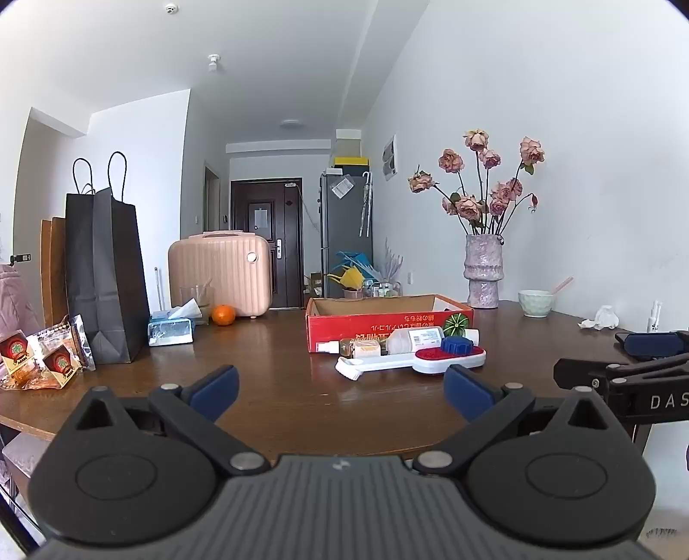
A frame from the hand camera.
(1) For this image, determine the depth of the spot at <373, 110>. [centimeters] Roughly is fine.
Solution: 320 centimeters
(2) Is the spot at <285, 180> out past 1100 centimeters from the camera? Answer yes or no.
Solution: no
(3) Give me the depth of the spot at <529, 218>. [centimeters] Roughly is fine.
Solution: 99 centimeters
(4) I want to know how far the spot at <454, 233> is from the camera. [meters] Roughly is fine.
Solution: 1.62 meters
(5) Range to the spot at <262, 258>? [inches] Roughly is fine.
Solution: 35 inches
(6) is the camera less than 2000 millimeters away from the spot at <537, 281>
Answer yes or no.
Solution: yes
